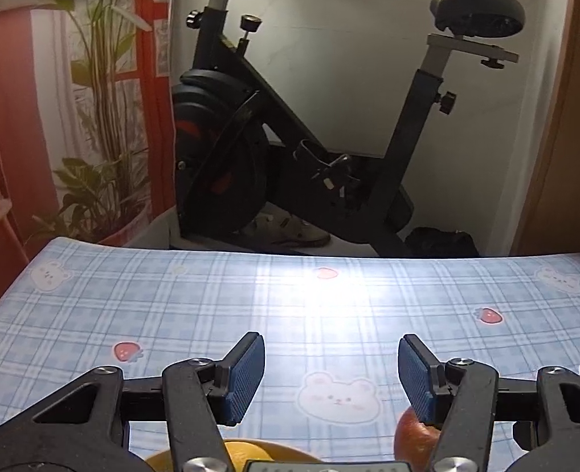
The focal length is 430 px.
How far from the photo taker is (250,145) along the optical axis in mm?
1075

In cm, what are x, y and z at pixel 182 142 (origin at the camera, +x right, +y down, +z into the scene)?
(-30.3, -25.8, 113.8)

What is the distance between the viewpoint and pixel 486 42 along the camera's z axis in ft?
2.886

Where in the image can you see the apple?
(412, 436)

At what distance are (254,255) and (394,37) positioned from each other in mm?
833

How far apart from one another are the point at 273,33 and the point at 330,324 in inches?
39.93

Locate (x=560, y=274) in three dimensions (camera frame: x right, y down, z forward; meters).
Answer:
(0.320, 0.045, 0.430)

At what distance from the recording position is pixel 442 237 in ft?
3.556

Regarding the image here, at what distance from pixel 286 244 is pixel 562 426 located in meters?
1.221

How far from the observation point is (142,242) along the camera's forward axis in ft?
3.399

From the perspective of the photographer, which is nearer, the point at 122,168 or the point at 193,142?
the point at 122,168

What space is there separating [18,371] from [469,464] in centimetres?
37.6

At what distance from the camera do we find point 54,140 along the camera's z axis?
0.722 m

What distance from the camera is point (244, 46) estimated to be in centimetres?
97.8

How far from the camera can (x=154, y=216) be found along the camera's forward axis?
42.09 inches

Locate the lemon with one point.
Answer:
(247, 454)

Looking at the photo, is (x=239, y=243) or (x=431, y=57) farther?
(x=239, y=243)

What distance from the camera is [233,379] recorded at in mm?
104

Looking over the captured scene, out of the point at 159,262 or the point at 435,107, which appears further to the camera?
the point at 435,107
